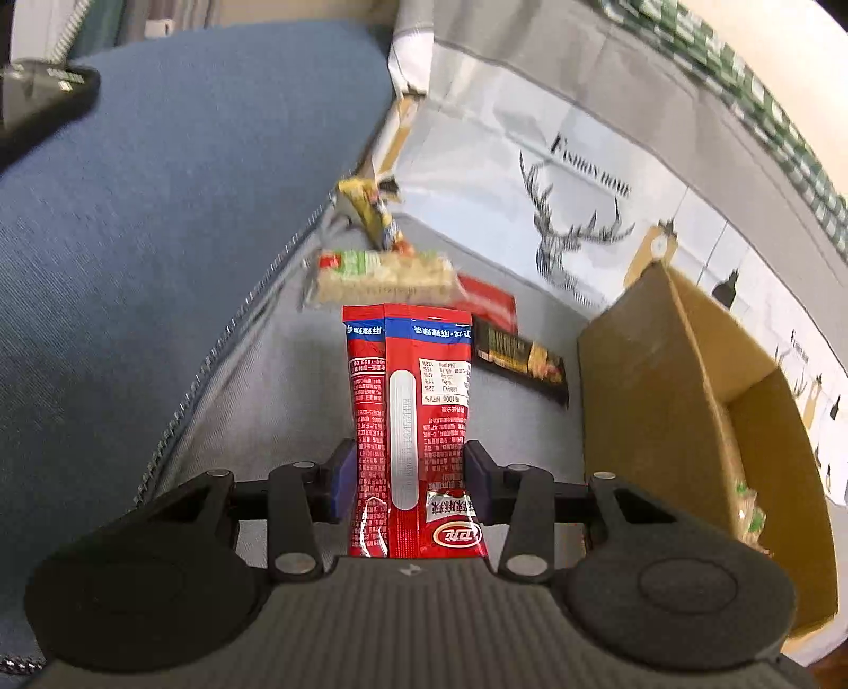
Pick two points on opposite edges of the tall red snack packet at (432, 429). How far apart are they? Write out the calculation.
Physical span ≈ 3.2 cm
Edge pixels: (387, 431), (465, 429)
Span in the image = √((465 - 387)² + (431 - 429)²) = 78 px
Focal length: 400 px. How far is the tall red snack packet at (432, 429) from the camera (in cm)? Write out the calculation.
Depth = focal length × physical span / span in the image = 400 × 3.2 / 78 = 16.4 cm
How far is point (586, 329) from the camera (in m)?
0.397
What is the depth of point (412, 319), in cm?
18.3
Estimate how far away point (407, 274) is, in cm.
30.1
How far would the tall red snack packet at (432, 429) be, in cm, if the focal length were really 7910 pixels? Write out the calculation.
Depth = focal length × physical span / span in the image = 7910 × 3.2 / 78 = 324.5 cm
